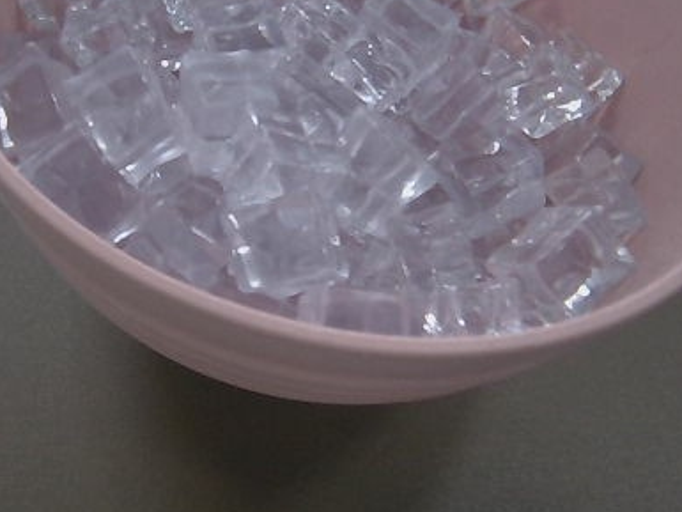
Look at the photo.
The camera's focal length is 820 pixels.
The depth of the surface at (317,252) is 19.5cm.
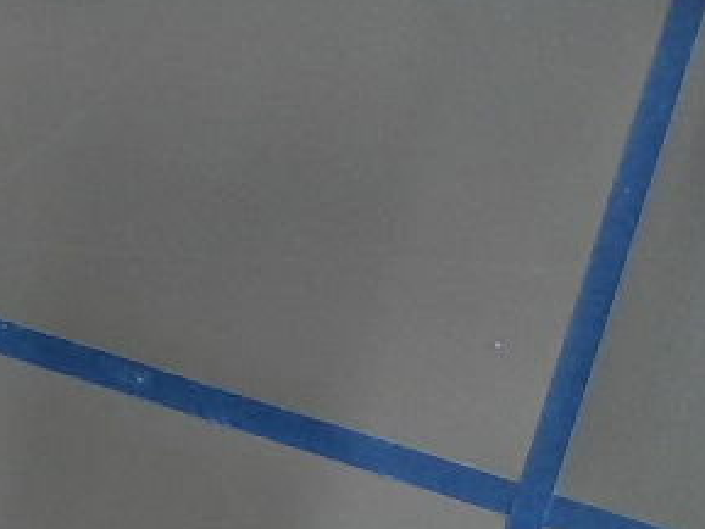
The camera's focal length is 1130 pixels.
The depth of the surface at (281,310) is 32.7cm.
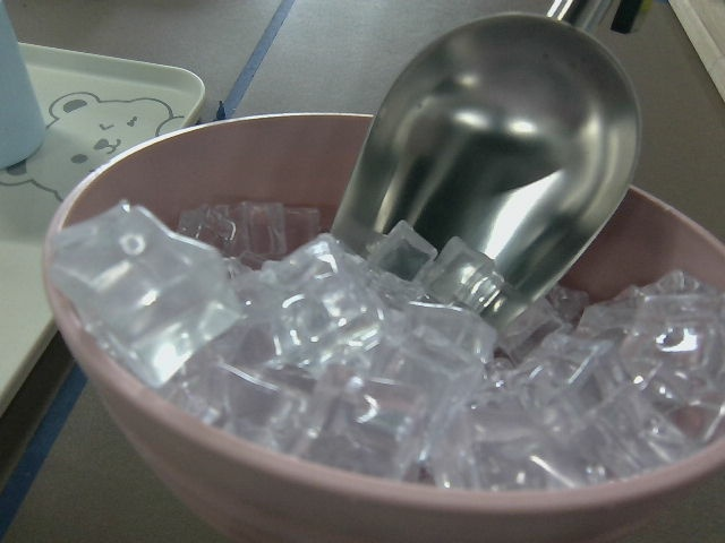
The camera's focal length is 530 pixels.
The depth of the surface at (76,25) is 41.1cm.
